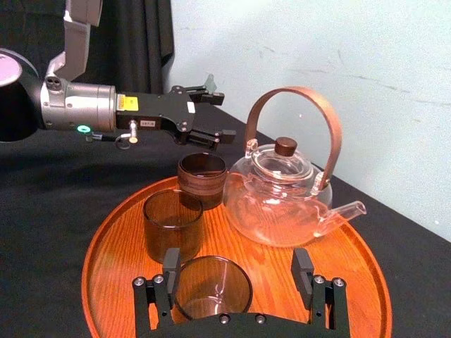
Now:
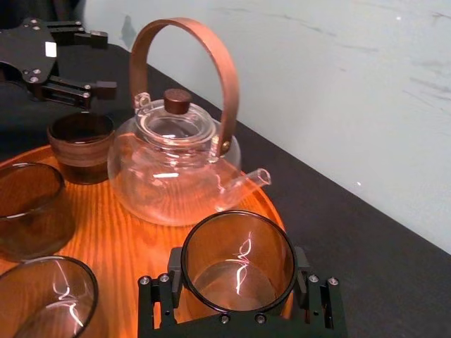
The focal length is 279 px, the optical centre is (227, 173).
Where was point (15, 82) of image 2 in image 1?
[166, 131]
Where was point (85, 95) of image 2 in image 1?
[216, 140]
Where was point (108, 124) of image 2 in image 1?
[220, 162]
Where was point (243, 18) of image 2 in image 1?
[321, 78]
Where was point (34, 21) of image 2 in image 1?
[177, 88]
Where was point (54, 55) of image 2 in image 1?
[193, 111]
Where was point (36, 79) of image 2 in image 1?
[185, 128]
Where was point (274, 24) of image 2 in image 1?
[350, 83]
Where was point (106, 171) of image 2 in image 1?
[216, 200]
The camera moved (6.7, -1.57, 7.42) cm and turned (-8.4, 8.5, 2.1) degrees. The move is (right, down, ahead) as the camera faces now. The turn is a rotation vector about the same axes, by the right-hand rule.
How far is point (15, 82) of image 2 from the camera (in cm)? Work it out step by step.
In image 1: (166, 131)
Lens distortion: small
Corrected for the turn = (166, 131) rotated by (8.4, -8.5, -2.1) degrees = (115, 88)
Parallax in x = 115 − 15 = 100 px
Pixels from centre = 115 − 227 = -112 px
Depth = (focal length × move right − pixels from centre × move ahead) ÷ parallax = (279 × 6.7 − (-112) × 7.42) ÷ 100 = (1869.3 − (-831.04)) ÷ 100 = 2700.34 ÷ 100 = 27.0 cm
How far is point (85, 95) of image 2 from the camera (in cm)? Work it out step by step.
In image 1: (216, 140)
Lens distortion: small
Corrected for the turn = (216, 140) rotated by (8.4, -8.5, -2.1) degrees = (171, 98)
Parallax in x = 171 − 85 = 86 px
Pixels from centre = 171 − 227 = -56 px
Depth = (focal length × move right − pixels from centre × move ahead) ÷ parallax = (279 × 6.7 − (-56) × 7.42) ÷ 86 = (1869.3 − (-415.52)) ÷ 86 = 2284.82 ÷ 86 = 26.6 cm
